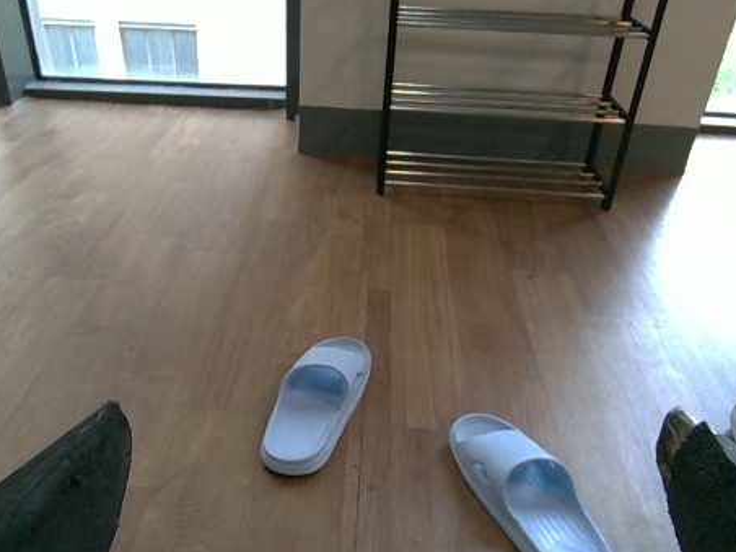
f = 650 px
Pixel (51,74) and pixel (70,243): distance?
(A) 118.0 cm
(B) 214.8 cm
(A)
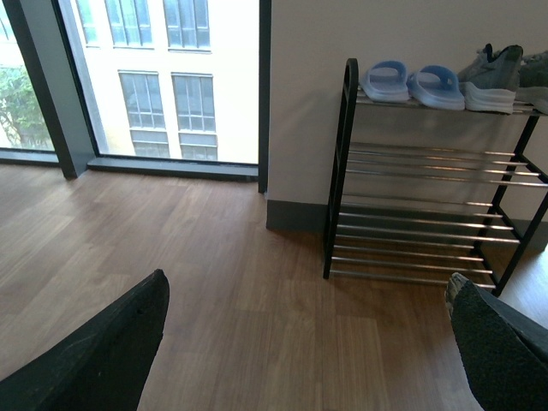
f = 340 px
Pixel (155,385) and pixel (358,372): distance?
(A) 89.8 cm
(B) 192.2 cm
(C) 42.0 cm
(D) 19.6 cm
(C)
